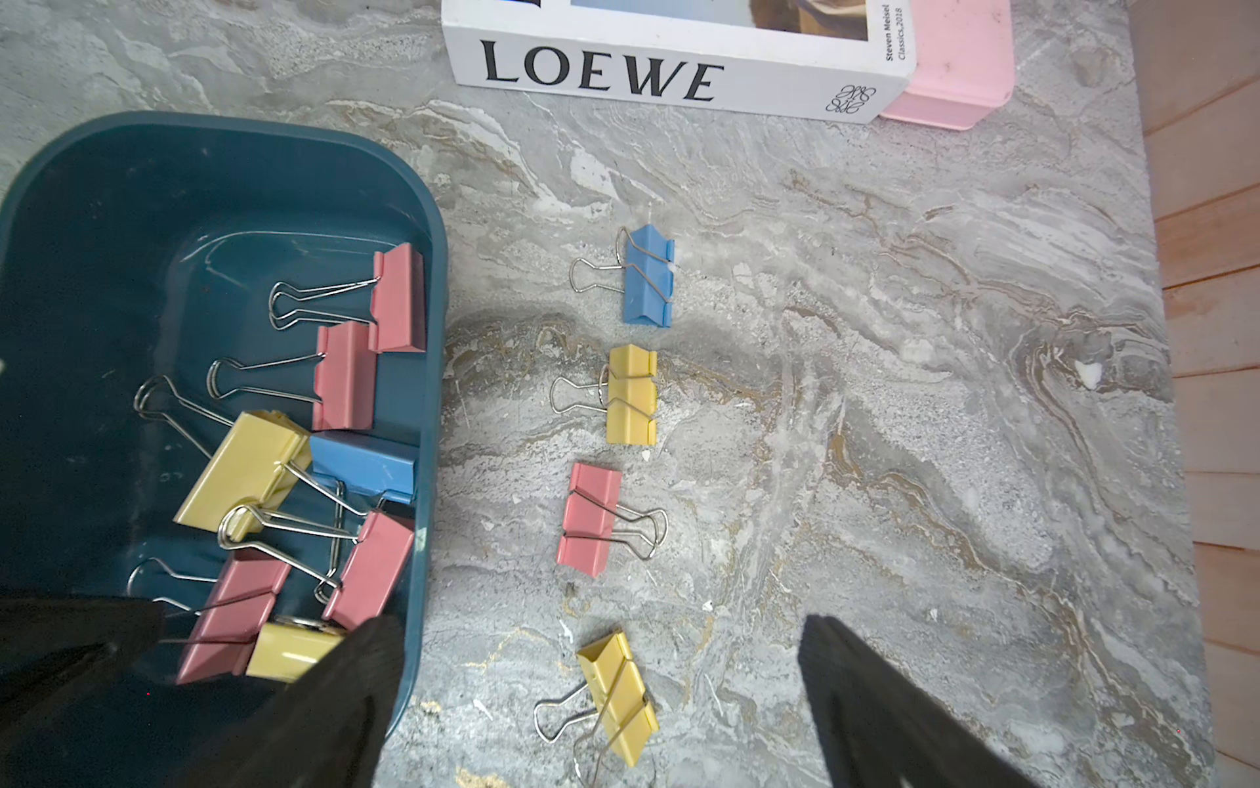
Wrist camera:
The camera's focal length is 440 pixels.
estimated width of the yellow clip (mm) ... 30
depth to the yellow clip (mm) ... 223
